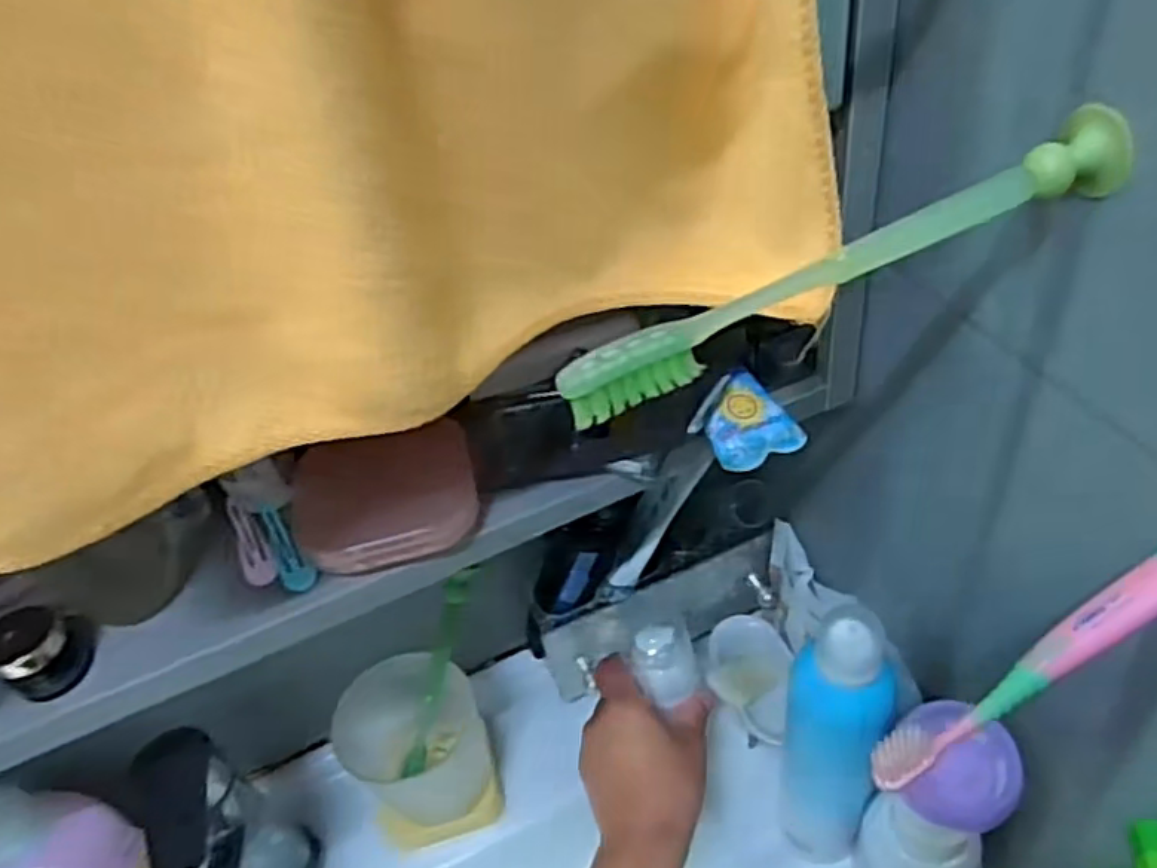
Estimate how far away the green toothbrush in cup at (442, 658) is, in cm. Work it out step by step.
Edge pixels: (463, 569), (409, 777)
Real span across the line of sight ≈ 13.9 cm
Apparent span = √((463 - 409)² + (777 - 569)²) = 215 px
Focal length ≈ 850 px
Distance = focal length × real span / apparent span = 850 × 13.9 / 215 = 55.0 cm
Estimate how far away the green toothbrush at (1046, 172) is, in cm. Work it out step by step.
Edge pixels: (571, 413), (1132, 132)
Real span across the line of sight ≈ 18.0 cm
Apparent span = √((1132 - 571)² + (413 - 132)²) = 627 px
Distance = focal length × real span / apparent span = 850 × 18.0 / 627 = 24.4 cm
